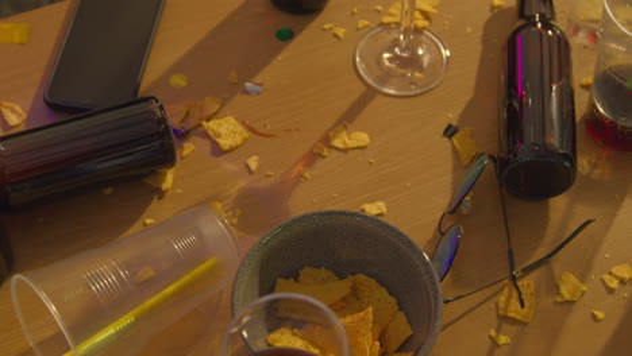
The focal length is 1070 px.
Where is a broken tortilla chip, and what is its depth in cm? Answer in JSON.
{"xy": [513, 302], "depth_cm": 75.8}
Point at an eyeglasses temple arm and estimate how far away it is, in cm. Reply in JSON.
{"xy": [530, 264], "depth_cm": 77.6}
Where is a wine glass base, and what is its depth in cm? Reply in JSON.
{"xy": [400, 65], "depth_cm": 88.9}
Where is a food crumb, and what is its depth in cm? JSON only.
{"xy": [226, 132], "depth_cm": 83.8}
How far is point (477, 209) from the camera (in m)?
0.803
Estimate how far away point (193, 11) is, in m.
0.910
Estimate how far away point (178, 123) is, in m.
0.842
